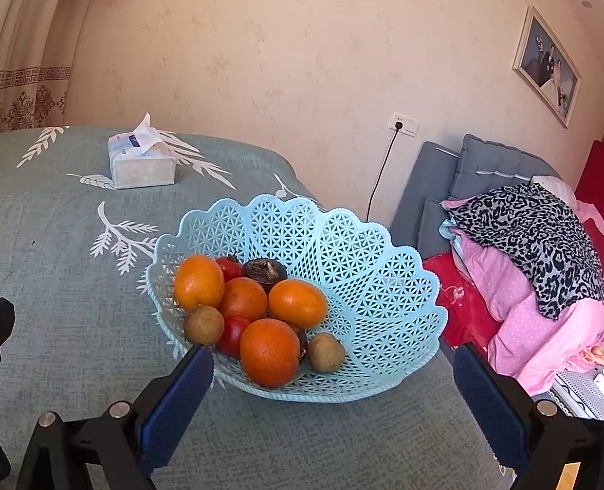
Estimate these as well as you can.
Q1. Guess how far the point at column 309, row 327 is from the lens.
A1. 21.0 cm.

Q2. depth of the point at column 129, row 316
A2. 19.1 cm.

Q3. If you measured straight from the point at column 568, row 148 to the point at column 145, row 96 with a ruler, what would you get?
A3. 325.0 cm.

